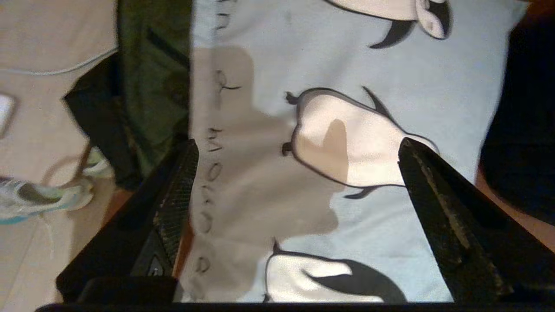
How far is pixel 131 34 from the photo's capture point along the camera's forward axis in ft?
1.011

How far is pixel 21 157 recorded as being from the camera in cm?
30.4

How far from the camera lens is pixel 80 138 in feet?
1.049

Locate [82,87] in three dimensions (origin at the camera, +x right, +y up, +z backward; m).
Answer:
(-0.208, 0.076, -0.298)

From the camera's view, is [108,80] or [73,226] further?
[73,226]

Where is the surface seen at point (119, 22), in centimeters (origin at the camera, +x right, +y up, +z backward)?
(-18.2, 15.7, -32.1)

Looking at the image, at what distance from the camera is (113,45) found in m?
0.338

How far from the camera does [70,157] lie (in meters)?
0.315

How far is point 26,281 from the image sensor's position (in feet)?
2.324

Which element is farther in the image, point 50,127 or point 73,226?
point 73,226

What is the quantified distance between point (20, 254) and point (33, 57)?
2.151 ft

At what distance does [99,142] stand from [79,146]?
0.098 feet

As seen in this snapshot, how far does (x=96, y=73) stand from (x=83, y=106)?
44 millimetres

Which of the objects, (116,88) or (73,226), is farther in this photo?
(73,226)

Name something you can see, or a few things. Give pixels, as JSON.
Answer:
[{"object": "light sneaker", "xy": [38, 197]}, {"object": "dark green garment", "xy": [151, 87]}, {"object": "penguin pillow", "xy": [347, 130]}]

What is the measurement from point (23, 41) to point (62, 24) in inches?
1.77

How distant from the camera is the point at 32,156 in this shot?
1.008 ft

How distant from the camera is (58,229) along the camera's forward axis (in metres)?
0.748
